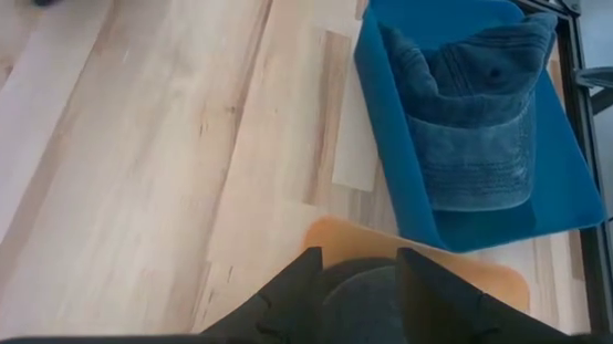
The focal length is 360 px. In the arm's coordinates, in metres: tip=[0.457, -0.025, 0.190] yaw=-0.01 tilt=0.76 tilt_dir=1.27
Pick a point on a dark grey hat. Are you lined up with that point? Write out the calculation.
Dark grey hat: pixel (359, 321)
Spot straight below the gripper: (278, 307)
Gap right in the picture ≈ 0.046 m
Gap up in the picture ≈ -0.013 m
Picture right, in the arm's axes = (cos(yaw), sin(yaw)) = (cos(-0.01), sin(-0.01)) = (1.000, -0.010)
Picture up, in the arm's axes = (-sin(yaw), cos(yaw)) = (0.010, 1.000)
Move = gap right * picture right + gap up * picture up = 0.046 * (1.000, -0.010) + (-0.013) * (0.010, 1.000) = (0.046, -0.013) m
Goal = tip + move = (0.457, -0.025) + (0.046, -0.013) = (0.503, -0.038) m
Distance to move = sqrt(0.046^2 + (-0.013)^2) = 0.048 m
Lined up (within 0.02 m)? 0.048 >= 0.02, so no
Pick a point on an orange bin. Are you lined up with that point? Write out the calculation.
Orange bin: pixel (498, 275)
Spot straight below the gripper: (278, 307)
Gap right in the picture ≈ 0.168 m
Gap up in the picture ≈ 0.024 m
Picture right, in the arm's axes = (cos(yaw), sin(yaw)) = (cos(-0.01), sin(-0.01)) = (1.000, -0.010)
Picture up, in the arm's axes = (-sin(yaw), cos(yaw)) = (0.010, 1.000)
Move = gap right * picture right + gap up * picture up = 0.168 * (1.000, -0.010) + 0.024 * (0.010, 1.000) = (0.168, 0.022) m
Goal = tip + move = (0.457, -0.025) + (0.168, 0.022) = (0.625, -0.003) m
Distance to move = sqrt(0.168^2 + 0.022^2) = 0.169 m
Lined up (within 0.02 m)? 0.169 >= 0.02, so no
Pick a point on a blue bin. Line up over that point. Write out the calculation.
Blue bin: pixel (509, 226)
Spot straight below the gripper: (278, 307)
Gap right in the picture ≈ 0.237 m
Gap up in the picture ≈ 0.086 m
Picture right, in the arm's axes = (cos(yaw), sin(yaw)) = (cos(-0.01), sin(-0.01)) = (1.000, -0.010)
Picture up, in the arm's axes = (-sin(yaw), cos(yaw)) = (0.010, 1.000)
Move = gap right * picture right + gap up * picture up = 0.237 * (1.000, -0.010) + 0.086 * (0.010, 1.000) = (0.238, 0.084) m
Goal = tip + move = (0.457, -0.025) + (0.238, 0.084) = (0.695, 0.059) m
Distance to move = sqrt(0.238^2 + 0.084^2) = 0.252 m
Already lined up (within 0.02 m)? 0.252 >= 0.02, so no
